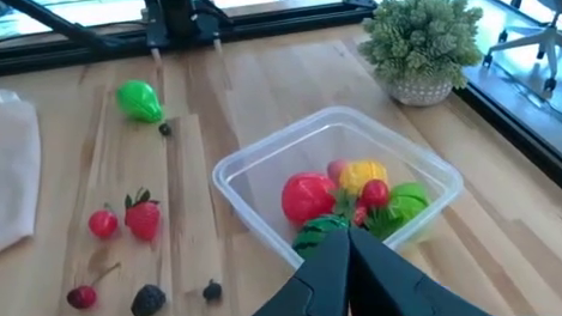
Nearer to camera: point x=436, y=153, or point x=210, y=83?
point x=436, y=153
please estimate depth for point x=332, y=265
Round it.
8cm
Between point x=98, y=303 and point x=167, y=4, how much farther out is the latter? Round it.
34cm
In terms of distance from the camera, does point x=83, y=314 exceed point x=121, y=138?
no
